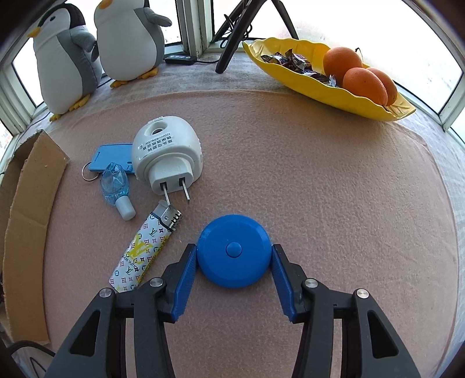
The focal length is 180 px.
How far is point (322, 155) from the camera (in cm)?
15.7
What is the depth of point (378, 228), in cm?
12.6
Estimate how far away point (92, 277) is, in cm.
11.0
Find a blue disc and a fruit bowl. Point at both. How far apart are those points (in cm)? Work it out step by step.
Blue disc: at (233, 247), depth ≈ 10.7 cm
Fruit bowl: at (338, 97), depth ≈ 14.2 cm
Difference across the image ≈ 17.7 cm
Depth difference = 14.2 - 10.7 = 3.5 cm
Distance = √(difference across the image² + depth difference²) = √(17.7² + 3.5²) = 18.0 cm
